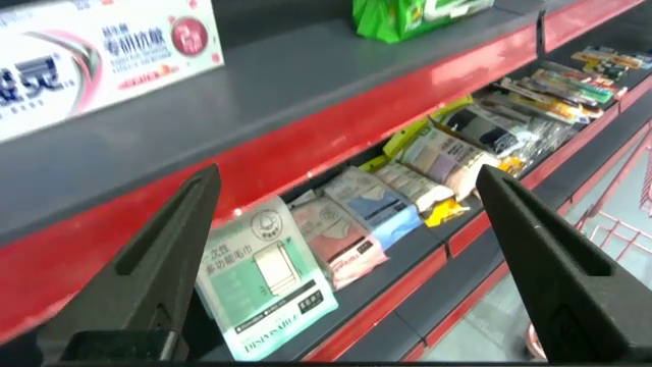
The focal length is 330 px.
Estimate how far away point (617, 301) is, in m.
0.07
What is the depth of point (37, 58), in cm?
20.6
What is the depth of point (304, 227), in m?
0.64
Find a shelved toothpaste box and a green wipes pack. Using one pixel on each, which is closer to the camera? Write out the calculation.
Shelved toothpaste box: at (385, 213), depth ≈ 66.0 cm
Green wipes pack: at (263, 286), depth ≈ 51.8 cm
Compare the depths: 51.8 < 66.0
Answer: green wipes pack
